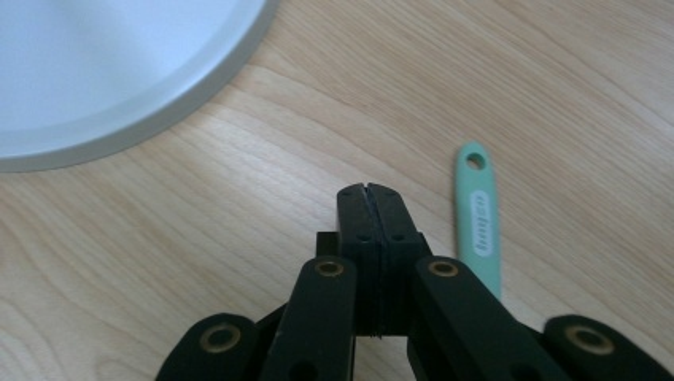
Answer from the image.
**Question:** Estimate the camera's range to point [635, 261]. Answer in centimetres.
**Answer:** The depth is 13 centimetres.

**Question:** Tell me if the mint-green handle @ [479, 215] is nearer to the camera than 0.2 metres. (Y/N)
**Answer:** Y

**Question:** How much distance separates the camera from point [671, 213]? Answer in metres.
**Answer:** I'd estimate 0.14 metres.

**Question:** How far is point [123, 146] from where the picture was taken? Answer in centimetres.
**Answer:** 14 centimetres or so.

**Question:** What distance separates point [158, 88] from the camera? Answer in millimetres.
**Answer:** 138 millimetres or so.

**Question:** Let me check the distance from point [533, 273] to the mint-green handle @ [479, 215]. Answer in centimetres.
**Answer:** Close to 3 centimetres.

